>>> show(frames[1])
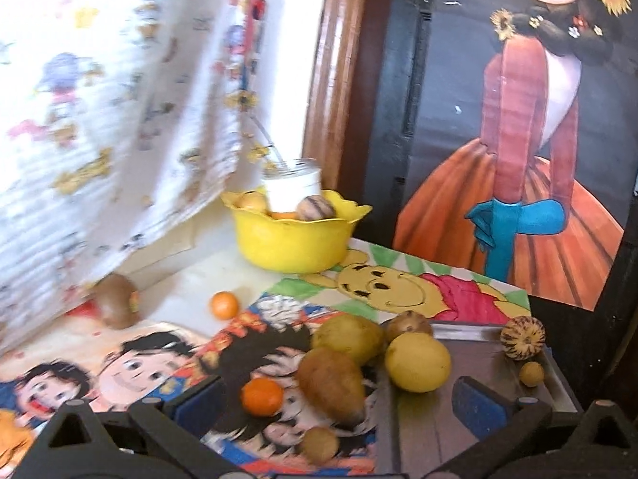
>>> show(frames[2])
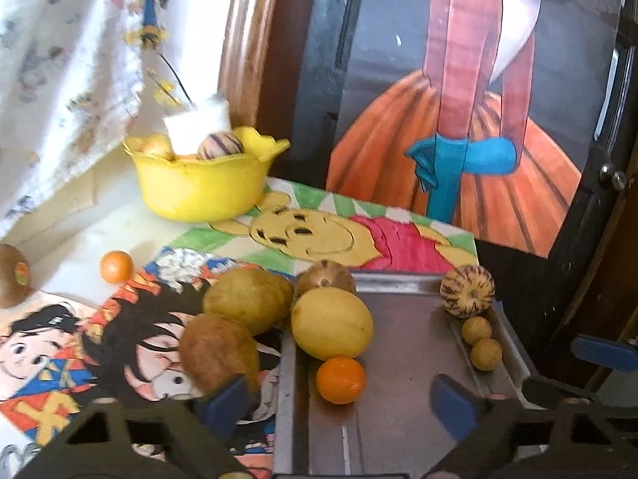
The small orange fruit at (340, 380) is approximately 34mm in width.
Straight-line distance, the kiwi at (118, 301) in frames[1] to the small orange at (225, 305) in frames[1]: 121mm.
